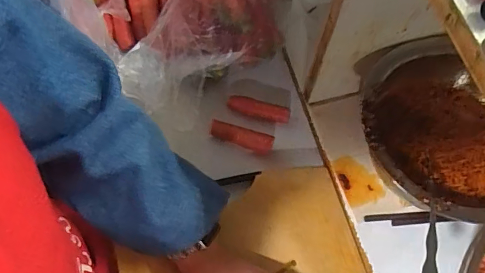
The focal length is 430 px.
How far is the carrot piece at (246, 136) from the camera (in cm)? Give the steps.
Edge pixels: (211, 128), (272, 146)
Actual size ≈ 8.5 cm
Size in pixels = sqrt((272 - 211)^2 + (146 - 128)^2) = 64 px
Distance from the camera = focal length * actual size / size in pixels = 430 * 8.5 / 64 = 57.1 cm
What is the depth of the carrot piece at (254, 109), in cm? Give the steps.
Edge pixels: (227, 101), (289, 117)
Actual size ≈ 8.8 cm
Size in pixels = sqrt((289 - 227)^2 + (117 - 101)^2) = 64 px
Distance from the camera = focal length * actual size / size in pixels = 430 * 8.8 / 64 = 59.1 cm
